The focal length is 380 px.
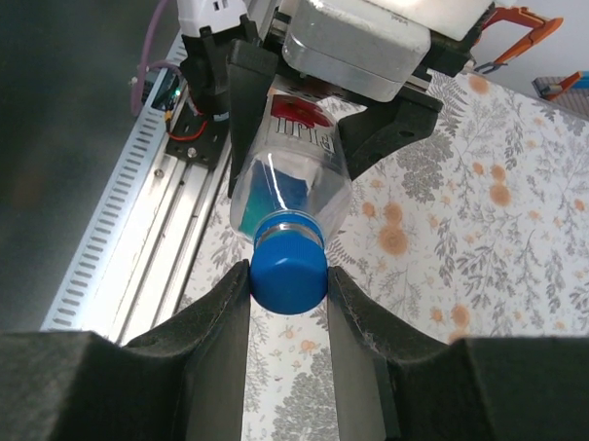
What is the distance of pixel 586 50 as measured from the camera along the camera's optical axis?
680 mm

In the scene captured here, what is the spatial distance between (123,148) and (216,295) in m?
0.457

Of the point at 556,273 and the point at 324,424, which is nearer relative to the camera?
the point at 324,424

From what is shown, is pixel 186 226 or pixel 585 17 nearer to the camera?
pixel 186 226

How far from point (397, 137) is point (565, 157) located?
66.9 centimetres

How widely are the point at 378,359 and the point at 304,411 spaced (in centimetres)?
44.0

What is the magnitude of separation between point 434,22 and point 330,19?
32mm

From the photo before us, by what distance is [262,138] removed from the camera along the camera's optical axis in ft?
0.619

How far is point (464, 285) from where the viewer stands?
0.557 meters

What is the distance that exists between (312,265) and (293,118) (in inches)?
3.94

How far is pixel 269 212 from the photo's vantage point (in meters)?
0.176

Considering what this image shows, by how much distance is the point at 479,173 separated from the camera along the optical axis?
2.066ft

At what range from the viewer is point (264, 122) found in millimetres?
203

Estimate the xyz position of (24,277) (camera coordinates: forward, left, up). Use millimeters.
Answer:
(427, 304, -65)

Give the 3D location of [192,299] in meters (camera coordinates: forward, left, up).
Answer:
(0.461, 0.123, -0.095)

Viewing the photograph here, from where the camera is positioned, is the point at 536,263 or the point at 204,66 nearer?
the point at 204,66

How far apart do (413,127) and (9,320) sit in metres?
0.457

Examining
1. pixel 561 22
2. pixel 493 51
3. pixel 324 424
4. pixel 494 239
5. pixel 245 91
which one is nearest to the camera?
pixel 245 91

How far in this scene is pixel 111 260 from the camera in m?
0.454

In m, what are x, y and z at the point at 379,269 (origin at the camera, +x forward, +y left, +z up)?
(0.533, -0.118, -0.068)

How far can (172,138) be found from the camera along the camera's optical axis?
511 mm

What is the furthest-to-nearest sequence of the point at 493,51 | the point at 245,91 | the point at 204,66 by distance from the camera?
1. the point at 493,51
2. the point at 204,66
3. the point at 245,91

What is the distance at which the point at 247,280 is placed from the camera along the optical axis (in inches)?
5.34
